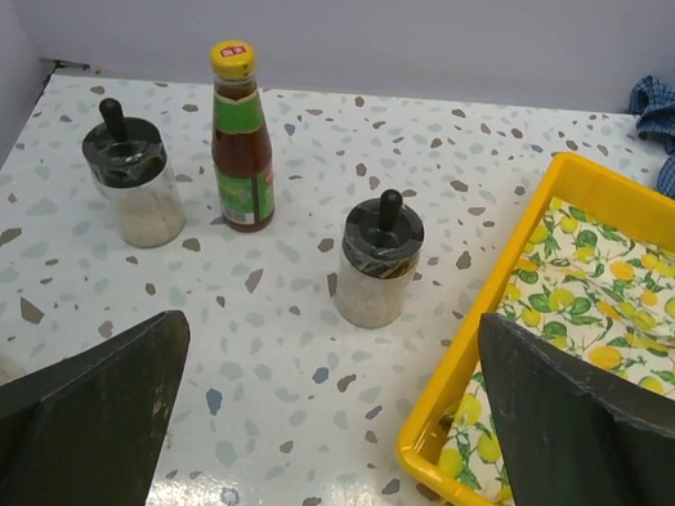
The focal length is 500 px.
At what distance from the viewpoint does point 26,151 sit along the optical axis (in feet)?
1.806

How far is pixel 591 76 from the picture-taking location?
0.659 meters

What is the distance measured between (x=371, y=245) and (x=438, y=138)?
28.7cm

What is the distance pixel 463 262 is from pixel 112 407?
1.436 feet

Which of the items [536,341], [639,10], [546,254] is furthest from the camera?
[639,10]

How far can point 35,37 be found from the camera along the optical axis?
63.1cm

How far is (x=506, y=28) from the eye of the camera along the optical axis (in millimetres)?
604

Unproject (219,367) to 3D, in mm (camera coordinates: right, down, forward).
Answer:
(-98, 96, 428)

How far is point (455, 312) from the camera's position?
471 mm

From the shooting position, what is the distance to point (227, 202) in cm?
47.4

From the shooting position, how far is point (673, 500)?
0.193 ft

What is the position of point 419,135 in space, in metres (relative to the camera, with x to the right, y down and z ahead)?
(0.100, -0.143, 0.608)

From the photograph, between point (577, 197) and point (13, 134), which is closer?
point (577, 197)

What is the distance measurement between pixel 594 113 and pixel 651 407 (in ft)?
2.248

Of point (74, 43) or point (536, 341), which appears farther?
point (74, 43)

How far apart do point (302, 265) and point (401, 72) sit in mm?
326

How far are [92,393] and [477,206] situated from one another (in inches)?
19.72

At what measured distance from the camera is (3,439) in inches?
2.86

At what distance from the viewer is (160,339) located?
0.129 metres

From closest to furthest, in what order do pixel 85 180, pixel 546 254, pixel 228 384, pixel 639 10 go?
pixel 228 384 → pixel 546 254 → pixel 85 180 → pixel 639 10

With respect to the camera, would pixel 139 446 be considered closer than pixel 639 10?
Yes

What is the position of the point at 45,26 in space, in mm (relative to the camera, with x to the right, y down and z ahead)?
(-357, -278, 619)

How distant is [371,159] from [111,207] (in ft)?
0.919
